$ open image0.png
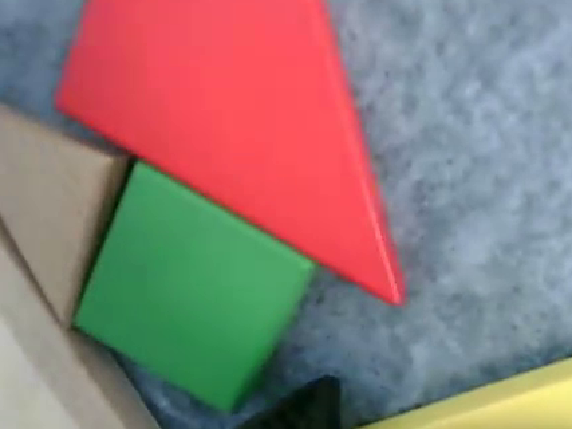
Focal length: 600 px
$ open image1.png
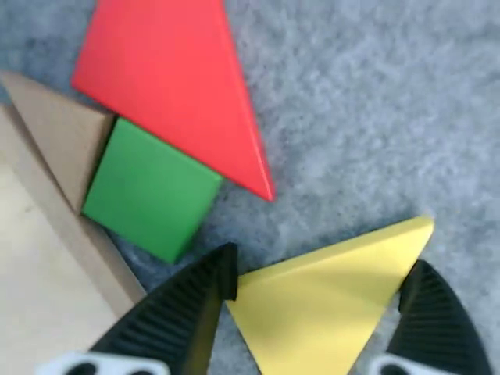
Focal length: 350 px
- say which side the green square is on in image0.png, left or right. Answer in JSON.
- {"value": "left"}
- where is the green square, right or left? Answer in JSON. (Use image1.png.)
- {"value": "left"}
